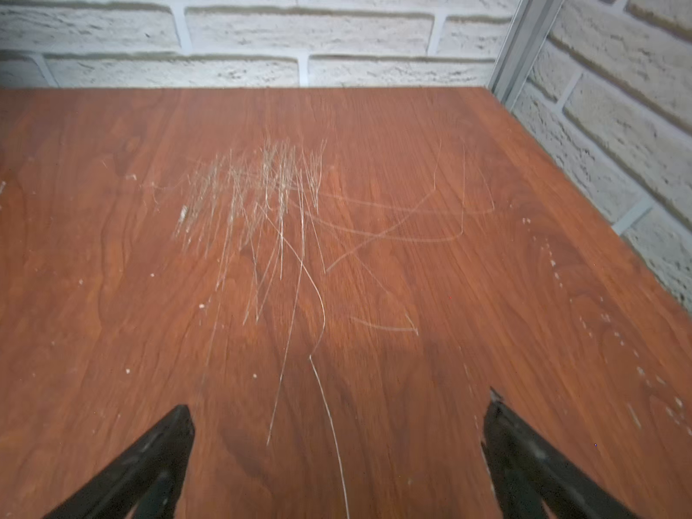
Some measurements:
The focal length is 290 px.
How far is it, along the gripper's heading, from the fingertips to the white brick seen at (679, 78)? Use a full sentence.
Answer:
The forward distance from the fingertips along the approach axis to the white brick seen at (679, 78) is 201 millimeters.
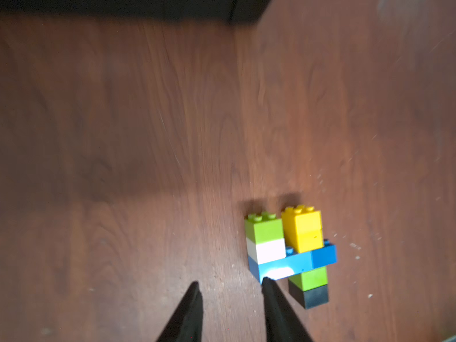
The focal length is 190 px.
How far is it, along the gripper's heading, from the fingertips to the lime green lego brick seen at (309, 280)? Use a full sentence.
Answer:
The forward distance from the fingertips along the approach axis to the lime green lego brick seen at (309, 280) is 71 millimeters.
